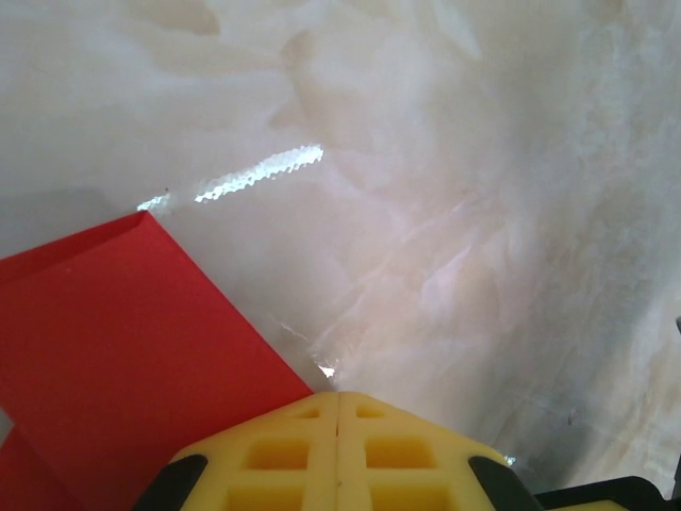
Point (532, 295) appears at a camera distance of 14 centimeters.
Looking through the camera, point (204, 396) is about 7 centimeters away.
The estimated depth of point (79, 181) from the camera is 6 centimeters.
